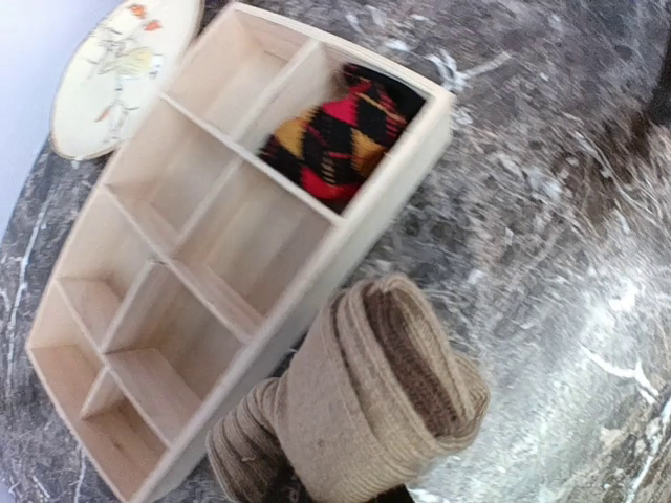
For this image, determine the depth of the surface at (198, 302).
~22.6 cm.

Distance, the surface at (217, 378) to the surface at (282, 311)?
~9.8 cm.

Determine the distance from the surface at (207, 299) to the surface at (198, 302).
~5.5 cm.

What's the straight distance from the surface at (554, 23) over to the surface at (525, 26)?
~2.4 cm.

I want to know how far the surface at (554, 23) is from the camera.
~18.3 cm.

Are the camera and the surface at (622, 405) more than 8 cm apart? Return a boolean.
True

